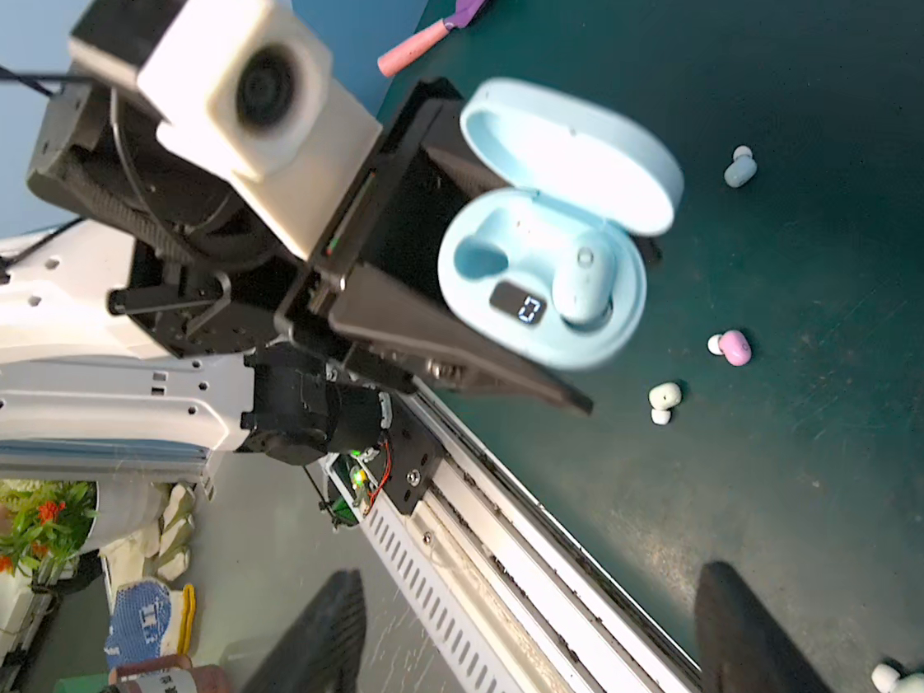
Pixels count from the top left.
my fingertips and the loose blue earbud at (739, 169), less than 70 centimeters apart? Return a boolean. true
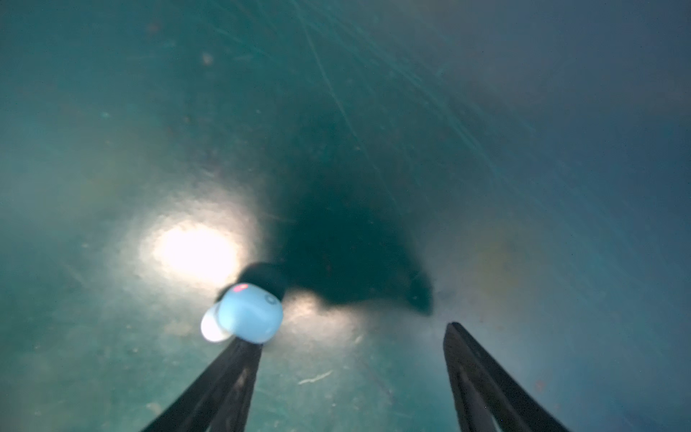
my fingertips and the loose blue earbud at (243, 314), less than 9 centimeters apart? Return a boolean. true
